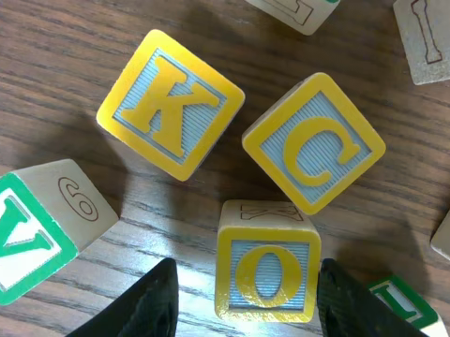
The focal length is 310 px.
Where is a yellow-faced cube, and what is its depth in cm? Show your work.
Location: (268, 238)
Endpoints: (216, 259), (318, 263)
Size in pixels = √((318 - 216)² + (263 - 259)²) = 102 px
Actual size ≈ 3.0 cm
Distance = focal length · actual size / size in pixels = 310 · 3.0 / 102 = 9.1 cm
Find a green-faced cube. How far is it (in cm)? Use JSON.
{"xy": [391, 289], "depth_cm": 11.3}
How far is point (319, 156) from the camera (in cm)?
8.4
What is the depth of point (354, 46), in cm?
10.8
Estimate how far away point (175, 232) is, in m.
0.118
